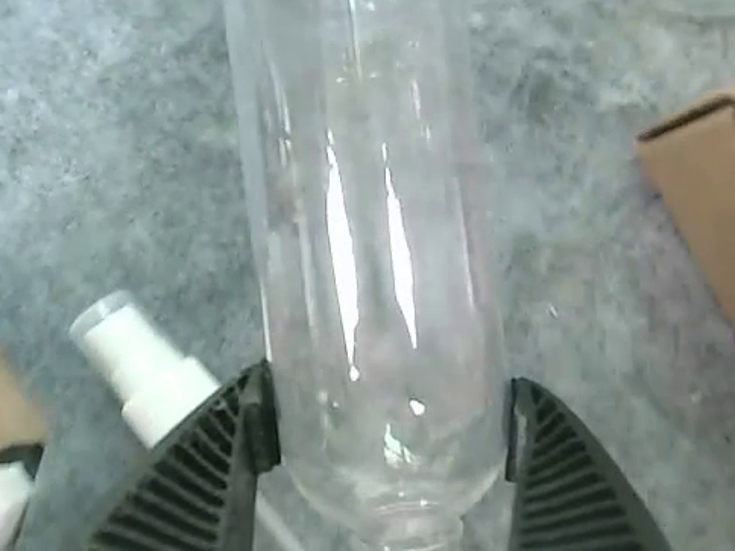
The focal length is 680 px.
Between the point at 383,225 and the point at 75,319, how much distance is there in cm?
10.2

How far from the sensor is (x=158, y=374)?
0.177 meters

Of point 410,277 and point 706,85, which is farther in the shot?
point 706,85

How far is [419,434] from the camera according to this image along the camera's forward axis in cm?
12.3

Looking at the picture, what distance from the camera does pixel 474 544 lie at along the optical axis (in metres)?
0.185

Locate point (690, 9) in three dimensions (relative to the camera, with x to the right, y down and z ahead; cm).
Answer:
(8.6, -7.1, 18.1)

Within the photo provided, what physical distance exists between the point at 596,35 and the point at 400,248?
0.324 ft

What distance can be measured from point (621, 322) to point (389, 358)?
0.288 feet

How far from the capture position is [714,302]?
18.3cm

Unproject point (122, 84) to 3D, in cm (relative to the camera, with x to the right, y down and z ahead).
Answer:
(-6.5, -5.1, 18.5)

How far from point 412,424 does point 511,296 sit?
0.072 m

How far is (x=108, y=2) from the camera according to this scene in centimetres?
18.5

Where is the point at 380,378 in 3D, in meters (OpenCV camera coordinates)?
(0.002, 0.019, 0.123)

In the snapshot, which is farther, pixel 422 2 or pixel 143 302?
pixel 143 302

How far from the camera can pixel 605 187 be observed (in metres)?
0.183

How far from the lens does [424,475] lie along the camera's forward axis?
122 millimetres

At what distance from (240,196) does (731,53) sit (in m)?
0.136

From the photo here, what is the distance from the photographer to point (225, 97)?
18.4cm

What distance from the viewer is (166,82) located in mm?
185

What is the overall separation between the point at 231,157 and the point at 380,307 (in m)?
0.080
